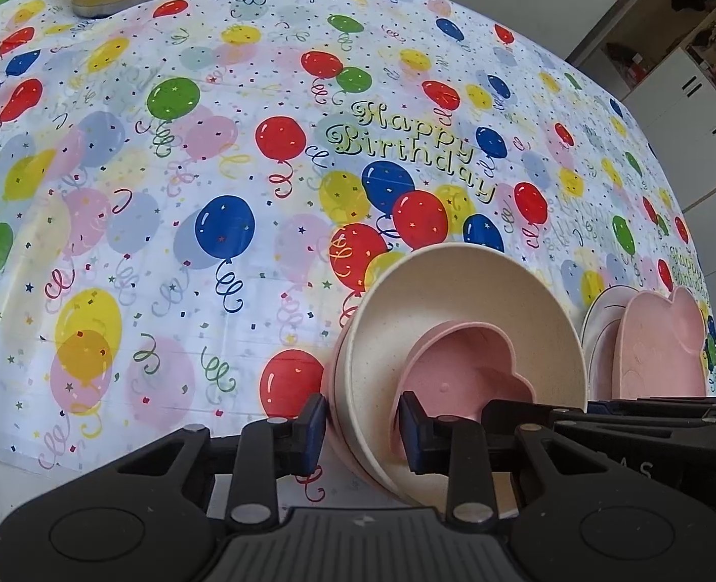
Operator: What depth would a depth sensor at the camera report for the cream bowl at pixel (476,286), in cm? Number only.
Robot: 16.3
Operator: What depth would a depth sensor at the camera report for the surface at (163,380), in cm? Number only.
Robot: 18.3
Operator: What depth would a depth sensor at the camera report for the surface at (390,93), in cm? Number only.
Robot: 32.7
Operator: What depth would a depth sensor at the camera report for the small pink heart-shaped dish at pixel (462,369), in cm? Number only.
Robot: 16.1
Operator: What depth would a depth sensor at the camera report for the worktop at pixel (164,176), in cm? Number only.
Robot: 22.9
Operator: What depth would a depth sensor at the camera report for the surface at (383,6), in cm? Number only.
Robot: 41.1
